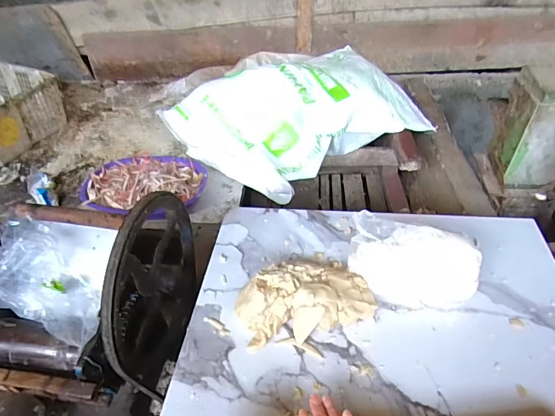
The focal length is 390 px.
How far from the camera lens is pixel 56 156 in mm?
1169

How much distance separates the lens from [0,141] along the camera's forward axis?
1103 mm

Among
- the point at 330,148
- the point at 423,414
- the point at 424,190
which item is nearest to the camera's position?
the point at 423,414

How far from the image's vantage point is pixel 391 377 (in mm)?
445

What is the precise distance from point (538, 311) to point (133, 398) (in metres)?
0.578

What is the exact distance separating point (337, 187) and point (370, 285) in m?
0.787

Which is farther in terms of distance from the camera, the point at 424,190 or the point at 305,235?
the point at 424,190

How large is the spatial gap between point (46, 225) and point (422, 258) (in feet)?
1.707

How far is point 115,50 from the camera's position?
145.2 centimetres

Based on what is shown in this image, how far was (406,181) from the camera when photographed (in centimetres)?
129.5

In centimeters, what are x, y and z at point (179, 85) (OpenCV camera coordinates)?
(-34.8, -43.5, 136.9)

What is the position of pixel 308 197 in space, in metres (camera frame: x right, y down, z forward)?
(0.102, -0.034, 1.266)

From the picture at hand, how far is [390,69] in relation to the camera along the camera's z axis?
154.3cm

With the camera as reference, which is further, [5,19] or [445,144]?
[5,19]

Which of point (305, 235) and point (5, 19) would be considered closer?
point (305, 235)

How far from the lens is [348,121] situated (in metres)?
1.034

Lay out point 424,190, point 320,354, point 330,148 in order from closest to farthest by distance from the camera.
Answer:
point 320,354, point 330,148, point 424,190

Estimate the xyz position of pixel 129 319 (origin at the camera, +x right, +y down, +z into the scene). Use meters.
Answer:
(-0.196, 0.147, 0.509)

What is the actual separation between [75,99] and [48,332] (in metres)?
1.184

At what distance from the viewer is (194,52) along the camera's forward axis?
4.897ft

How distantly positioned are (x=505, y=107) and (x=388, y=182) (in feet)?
1.251

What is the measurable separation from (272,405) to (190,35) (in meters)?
1.377

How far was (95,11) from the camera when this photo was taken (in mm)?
1391
